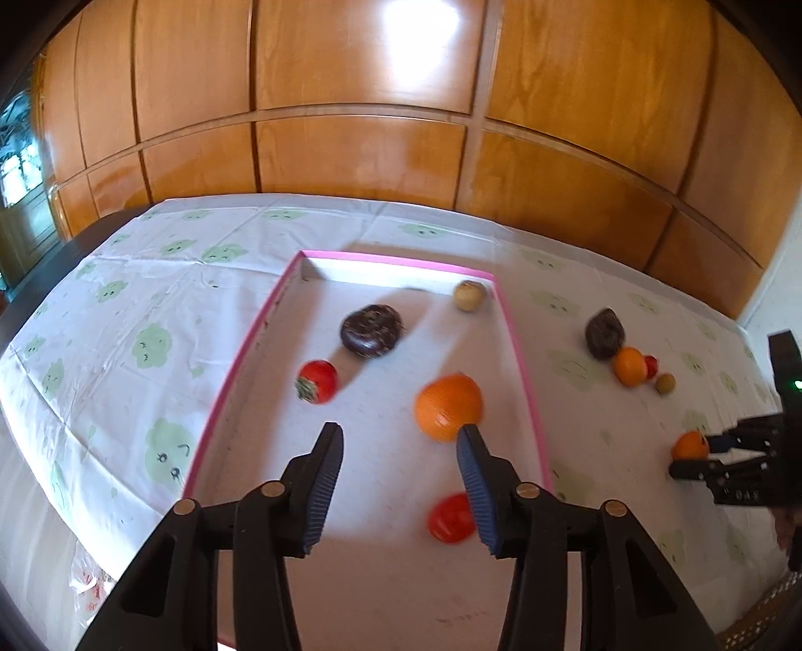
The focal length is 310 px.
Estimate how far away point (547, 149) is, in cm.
35.4
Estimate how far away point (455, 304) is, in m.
0.277
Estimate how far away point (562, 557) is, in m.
0.049
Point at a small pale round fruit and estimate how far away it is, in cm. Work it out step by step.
Pixel: (469, 295)
Endpoints: (463, 311), (473, 281)
Span in pixels = sqrt((473 - 463)**2 + (311 - 281)**2) = 32 px
True span ~ 2.8 cm
Distance from the camera = focal length * true span / span in pixels = 310 * 2.8 / 32 = 27.1 cm
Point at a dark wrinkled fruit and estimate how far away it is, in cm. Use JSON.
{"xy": [602, 331], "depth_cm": 24.9}
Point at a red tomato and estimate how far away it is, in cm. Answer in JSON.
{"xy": [449, 523], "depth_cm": 13.1}
